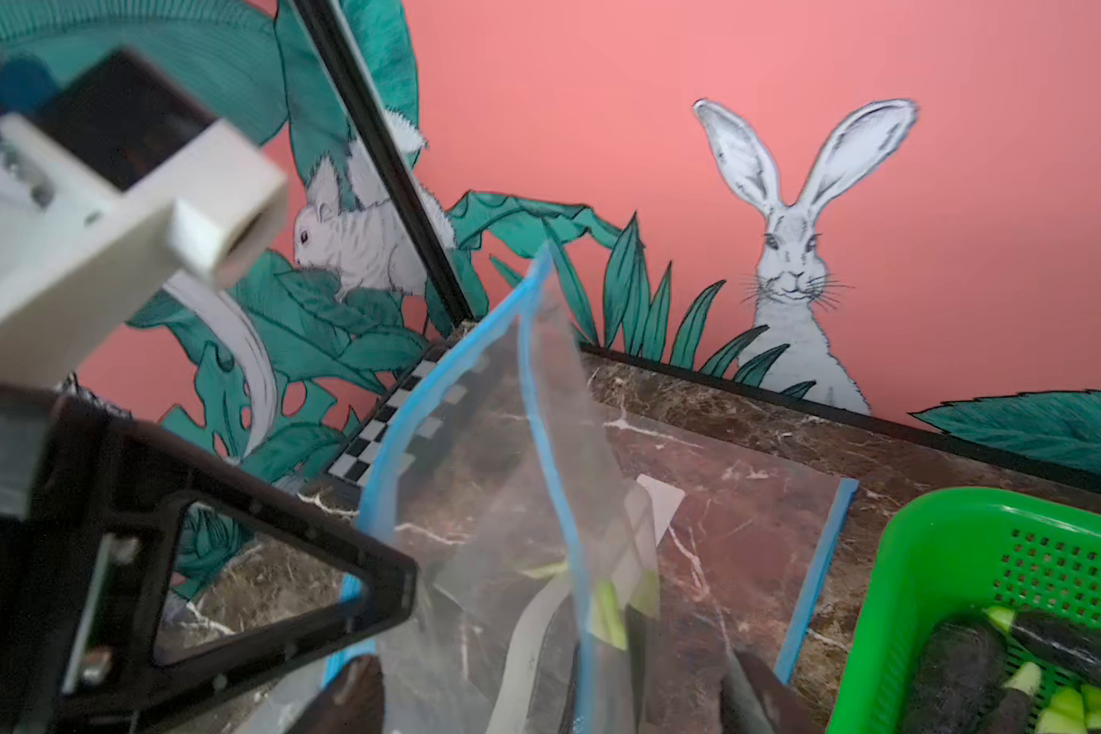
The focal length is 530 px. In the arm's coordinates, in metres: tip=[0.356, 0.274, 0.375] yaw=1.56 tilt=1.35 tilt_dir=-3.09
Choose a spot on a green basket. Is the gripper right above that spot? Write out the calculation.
Green basket: pixel (947, 518)
Going straight down, the gripper lands: below the image
Offset right in the image ≈ 0.200 m
Offset up in the image ≈ 0.177 m
Image right, in the arm's axes = (cos(yaw), sin(yaw)) = (cos(1.56), sin(1.56)) = (0.011, 1.000)
Image up, in the arm's axes = (-sin(yaw), cos(yaw)) = (-1.000, 0.011)
Move = offset right · image right + offset up · image up = 0.200 · (0.011, 1.000) + 0.177 · (-1.000, 0.011) = (-0.175, 0.202) m
Target = tip + move = (0.356, 0.274) + (-0.175, 0.202) = (0.181, 0.476) m
Distance to move = √((-0.175)² + 0.202²) = 0.267 m
Lined up (within 0.02 m)? 0.267 ≥ 0.02, so no
